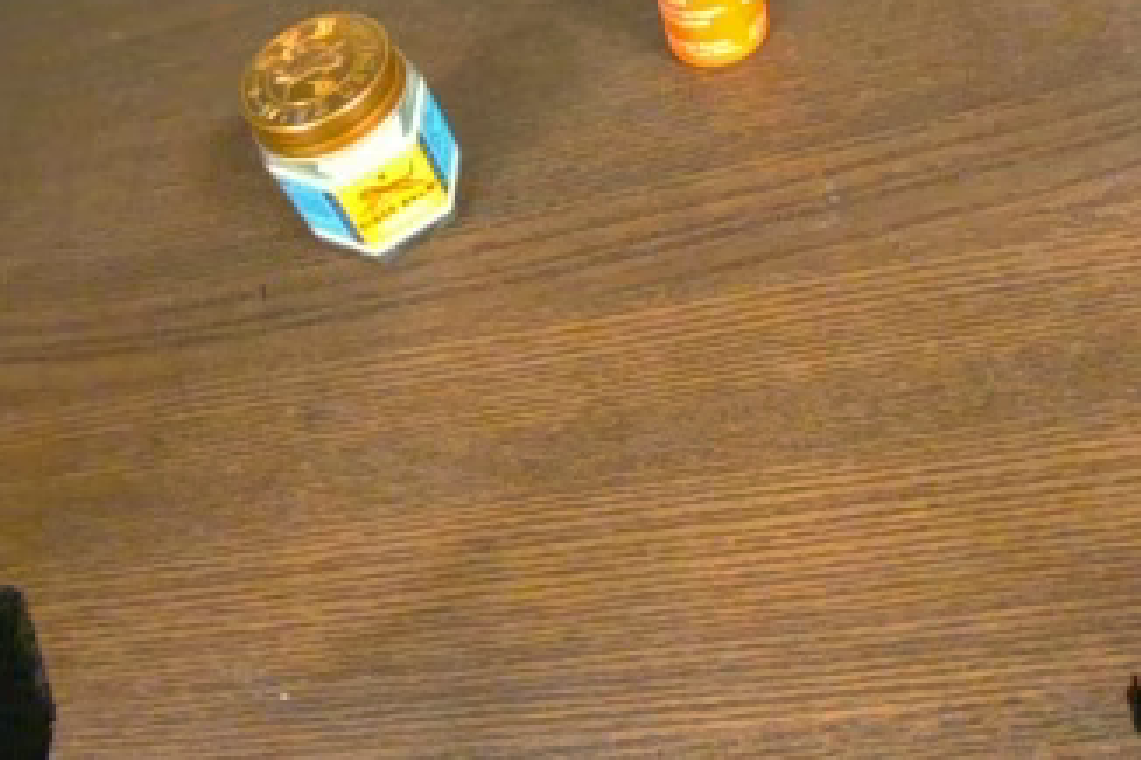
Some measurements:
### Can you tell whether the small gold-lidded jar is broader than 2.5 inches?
No.

